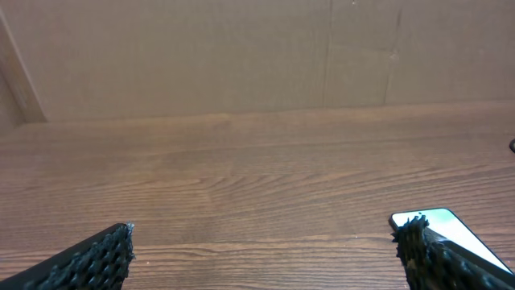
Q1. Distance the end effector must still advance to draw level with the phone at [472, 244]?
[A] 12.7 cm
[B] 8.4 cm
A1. [A]

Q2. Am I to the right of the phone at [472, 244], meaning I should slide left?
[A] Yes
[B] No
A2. [B]

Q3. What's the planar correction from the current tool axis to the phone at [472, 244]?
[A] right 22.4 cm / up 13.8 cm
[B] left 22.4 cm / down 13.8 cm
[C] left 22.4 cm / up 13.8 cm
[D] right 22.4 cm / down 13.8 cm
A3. [D]

